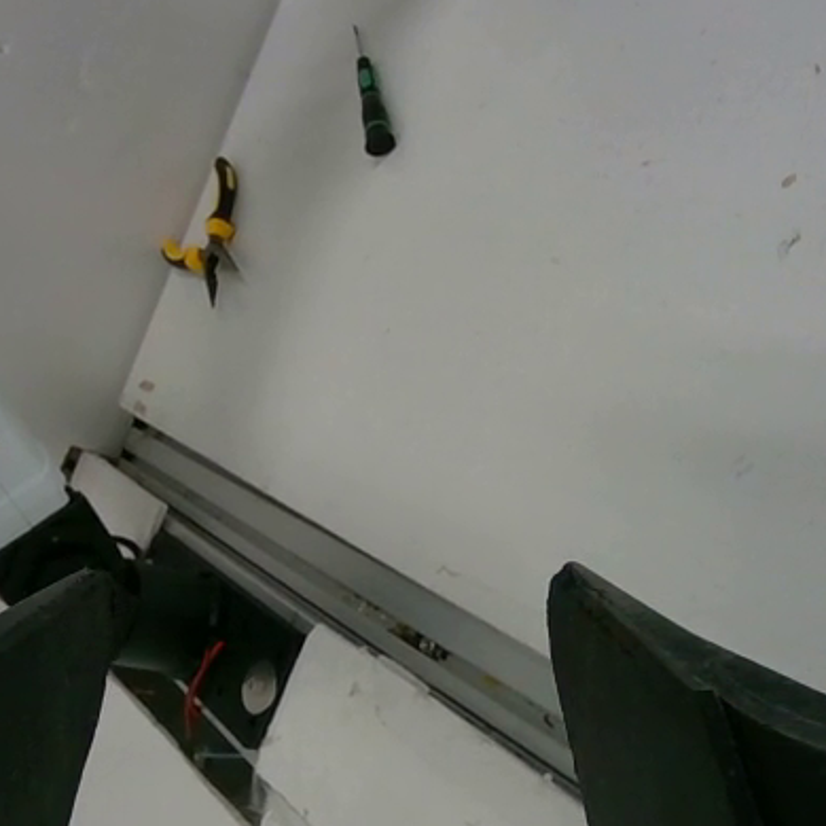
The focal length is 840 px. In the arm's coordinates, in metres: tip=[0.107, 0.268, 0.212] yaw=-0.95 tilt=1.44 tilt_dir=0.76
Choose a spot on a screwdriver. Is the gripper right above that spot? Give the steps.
Screwdriver: at (380, 142)
Where the gripper would land: (799, 730)
Offset right in the image ≈ -0.146 m
Offset up in the image ≈ 0.380 m
Image right, in the arm's axes = (cos(yaw), sin(yaw)) = (cos(-0.95), sin(-0.95)) = (0.582, -0.813)
Image up, in the arm's axes = (-sin(yaw), cos(yaw)) = (0.813, 0.582)
Move = offset right × image right + offset up × image up = -0.146 × (0.582, -0.813) + 0.380 × (0.813, 0.582) = (0.224, 0.340) m
Target = tip + move = (0.107, 0.268) + (0.224, 0.340) = (0.331, 0.608) m
Distance to move = √(0.224² + 0.340²) = 0.407 m
Lined up (within 0.02 m)? 0.407 ≥ 0.02, so no
